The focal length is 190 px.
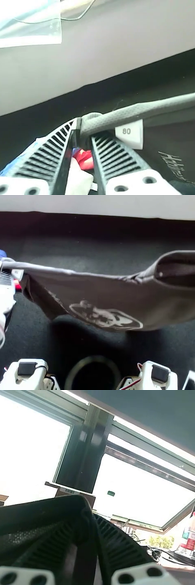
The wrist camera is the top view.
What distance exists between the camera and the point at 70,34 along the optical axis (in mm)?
543

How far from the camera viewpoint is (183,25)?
22.32 inches

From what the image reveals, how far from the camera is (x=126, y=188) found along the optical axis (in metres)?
0.07

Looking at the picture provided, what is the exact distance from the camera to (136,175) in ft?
0.26

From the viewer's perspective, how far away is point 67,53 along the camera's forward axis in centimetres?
58.1

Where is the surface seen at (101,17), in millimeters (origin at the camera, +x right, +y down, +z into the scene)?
(10, -224, 524)

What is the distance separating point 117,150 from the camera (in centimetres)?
9.7

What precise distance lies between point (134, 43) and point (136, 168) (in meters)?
0.55

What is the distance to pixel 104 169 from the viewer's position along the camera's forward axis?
87 millimetres

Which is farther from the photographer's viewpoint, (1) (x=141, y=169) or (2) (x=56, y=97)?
(2) (x=56, y=97)

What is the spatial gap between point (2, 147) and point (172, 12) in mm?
661

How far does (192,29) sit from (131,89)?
0.26m

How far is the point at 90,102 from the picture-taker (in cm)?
62.2

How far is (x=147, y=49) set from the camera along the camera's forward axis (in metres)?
0.60

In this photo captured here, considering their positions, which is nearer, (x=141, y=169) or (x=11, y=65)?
(x=141, y=169)

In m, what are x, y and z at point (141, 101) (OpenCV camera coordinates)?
(0.132, 0.011, 0.559)

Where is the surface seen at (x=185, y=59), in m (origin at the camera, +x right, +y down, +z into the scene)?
(0.291, -0.124, 0.622)

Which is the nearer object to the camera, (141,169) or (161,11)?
(141,169)

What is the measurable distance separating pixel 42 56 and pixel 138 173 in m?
0.56

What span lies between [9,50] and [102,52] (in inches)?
11.08

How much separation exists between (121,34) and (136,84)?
0.544 ft
